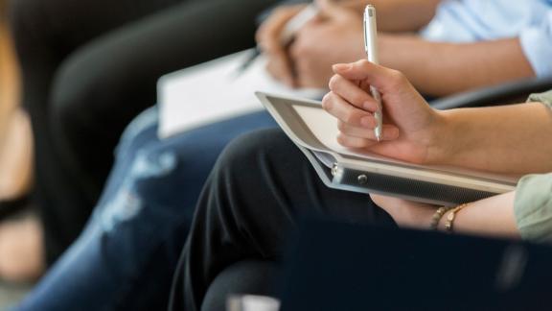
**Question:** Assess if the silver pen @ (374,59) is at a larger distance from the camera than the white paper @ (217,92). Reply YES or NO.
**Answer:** NO

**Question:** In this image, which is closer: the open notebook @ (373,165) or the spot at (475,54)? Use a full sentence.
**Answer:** Between the open notebook @ (373,165) and the spot at (475,54), the one more in the foreground is the open notebook @ (373,165).

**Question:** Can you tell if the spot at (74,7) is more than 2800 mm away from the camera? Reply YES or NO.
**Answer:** NO

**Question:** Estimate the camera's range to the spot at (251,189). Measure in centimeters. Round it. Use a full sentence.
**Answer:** The z-distance from the camera to the spot at (251,189) is 132 cm.

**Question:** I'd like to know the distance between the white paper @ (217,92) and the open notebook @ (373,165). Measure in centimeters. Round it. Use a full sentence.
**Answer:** The white paper @ (217,92) and the open notebook @ (373,165) sit about 55 cm from each other.

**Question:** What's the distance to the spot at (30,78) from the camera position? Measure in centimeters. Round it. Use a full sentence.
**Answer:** The distance between the lens and the spot at (30,78) is 208 cm.

